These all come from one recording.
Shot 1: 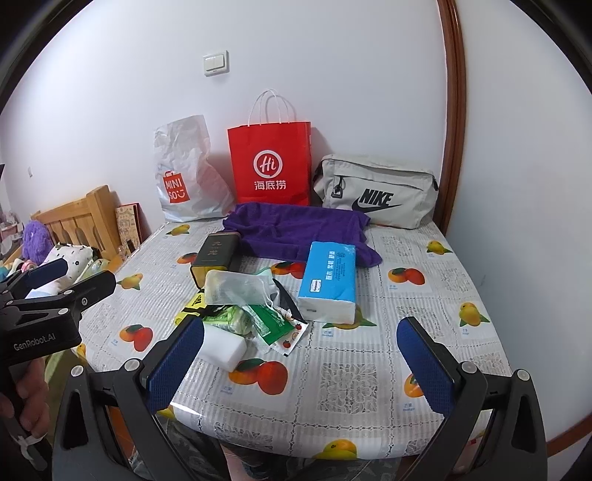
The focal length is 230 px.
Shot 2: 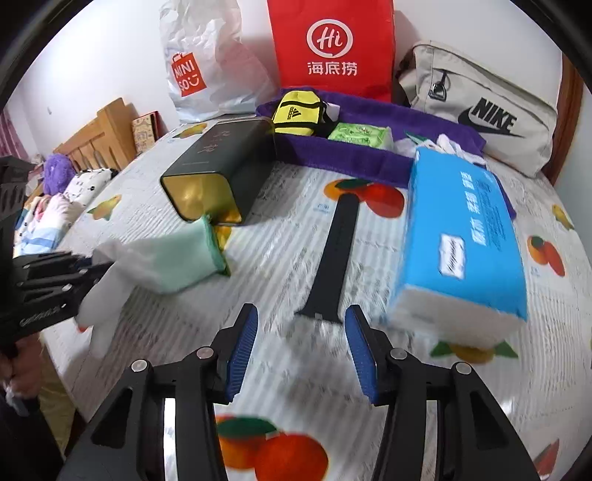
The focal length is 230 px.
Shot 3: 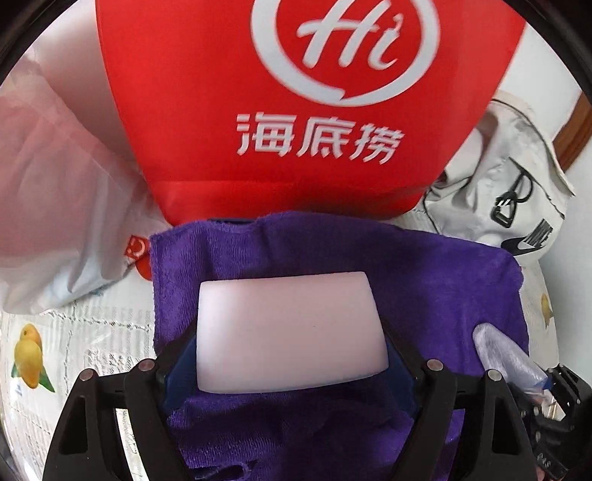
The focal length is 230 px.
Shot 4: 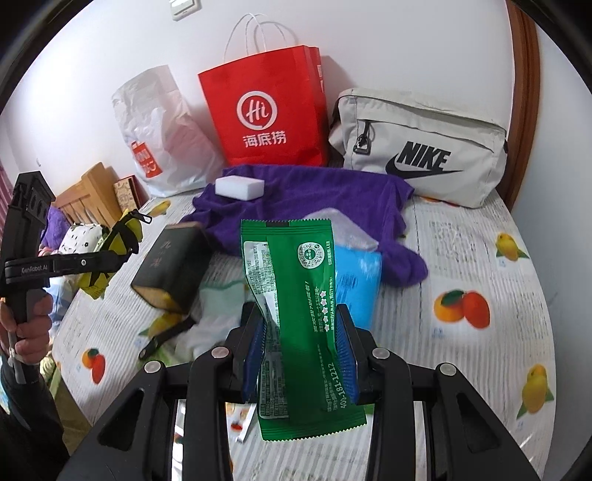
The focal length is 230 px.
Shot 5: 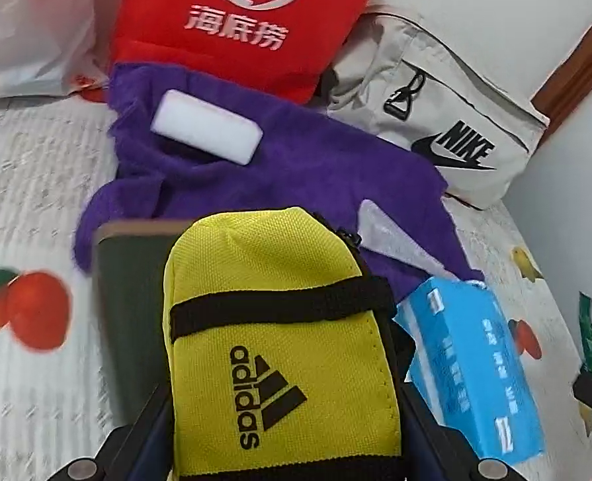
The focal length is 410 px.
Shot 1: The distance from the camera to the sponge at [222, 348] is 286 mm.
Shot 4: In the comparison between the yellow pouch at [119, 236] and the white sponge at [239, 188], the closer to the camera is the yellow pouch.
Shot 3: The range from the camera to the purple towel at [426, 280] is 187 mm.
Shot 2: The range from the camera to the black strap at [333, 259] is 177 mm.
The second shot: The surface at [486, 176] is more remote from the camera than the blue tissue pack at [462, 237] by 35 mm.
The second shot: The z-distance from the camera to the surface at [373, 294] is 156 mm.
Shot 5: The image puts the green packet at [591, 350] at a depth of 201 mm.
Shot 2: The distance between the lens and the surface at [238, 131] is 205 mm.
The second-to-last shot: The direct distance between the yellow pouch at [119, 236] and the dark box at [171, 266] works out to 85 mm.
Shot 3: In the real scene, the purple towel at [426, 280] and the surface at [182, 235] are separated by 201 mm, point to point.
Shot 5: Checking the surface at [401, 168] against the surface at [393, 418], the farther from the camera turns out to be the surface at [401, 168].
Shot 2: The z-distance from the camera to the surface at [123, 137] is 623 mm.
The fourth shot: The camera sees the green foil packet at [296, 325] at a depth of 107 mm.
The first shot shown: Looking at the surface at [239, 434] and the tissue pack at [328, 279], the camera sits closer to the surface at [239, 434].
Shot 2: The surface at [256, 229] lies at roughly 204 mm from the camera.
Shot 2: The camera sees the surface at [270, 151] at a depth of 238 mm.
